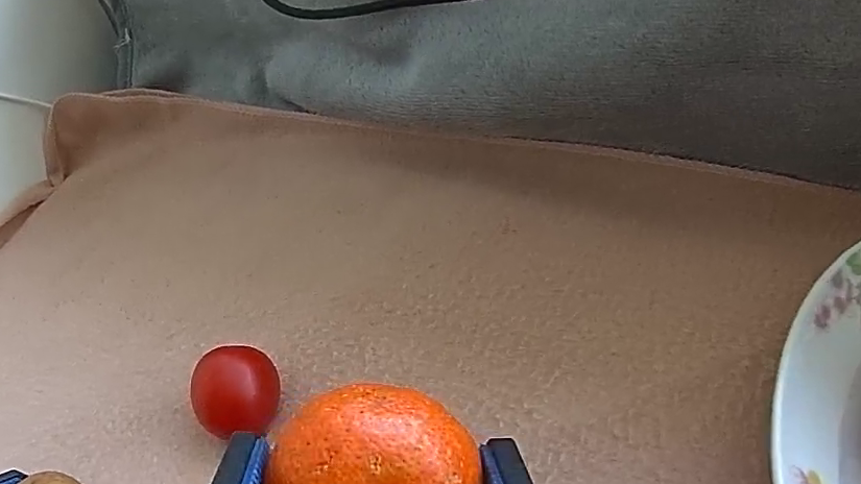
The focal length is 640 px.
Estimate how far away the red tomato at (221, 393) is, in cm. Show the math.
Physical size ≈ 3.2 cm
Edge pixels: (189, 397), (281, 386)
Size in the image = √((281 - 189)² + (397 - 386)²) = 93 px
Distance from the camera = focal length · physical size / size in the image = 640 · 3.2 / 93 = 22.0 cm
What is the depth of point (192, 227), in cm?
31.1
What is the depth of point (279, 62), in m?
0.33
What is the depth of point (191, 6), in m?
0.34
